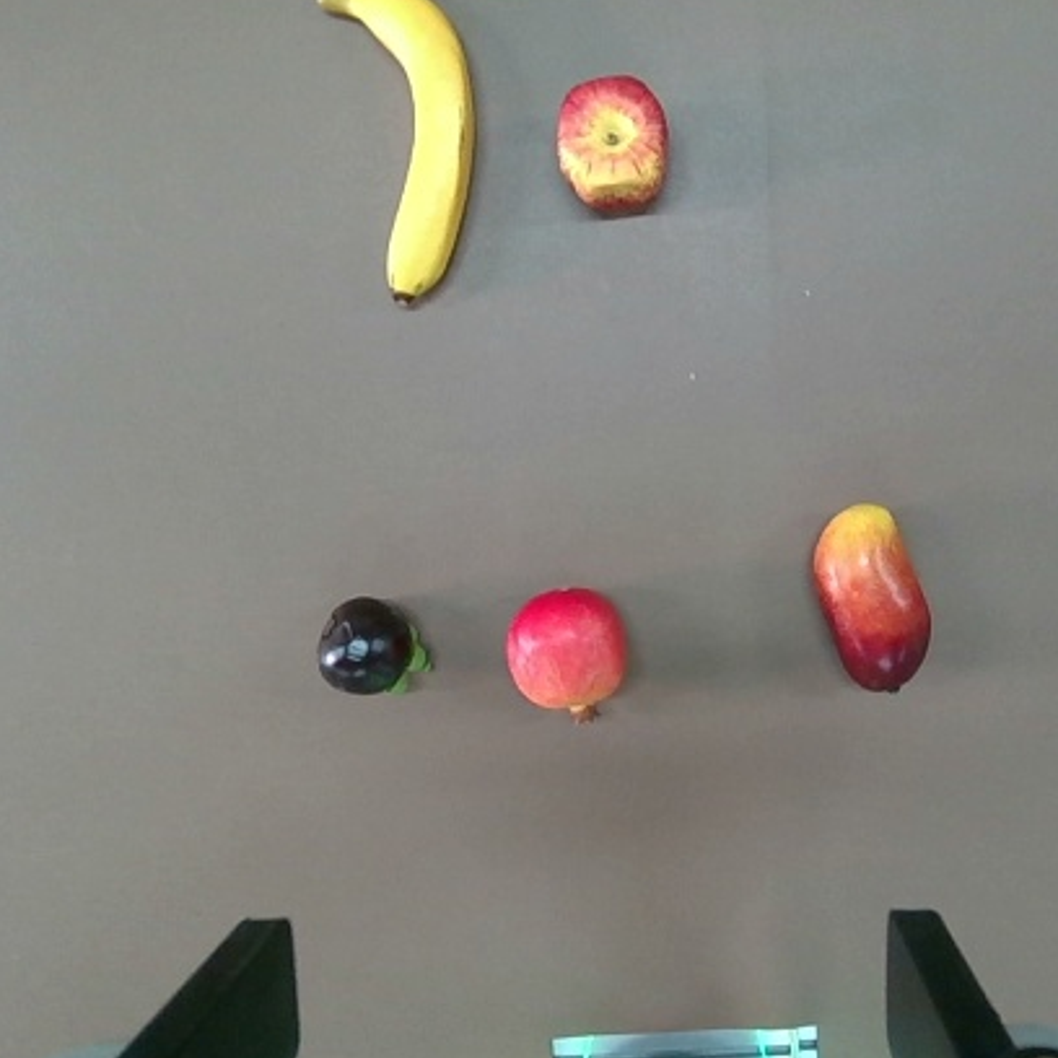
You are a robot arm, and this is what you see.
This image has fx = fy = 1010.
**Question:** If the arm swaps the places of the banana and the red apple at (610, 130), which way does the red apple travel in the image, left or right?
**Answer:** Left

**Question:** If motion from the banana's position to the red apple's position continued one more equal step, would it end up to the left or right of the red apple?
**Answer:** Right

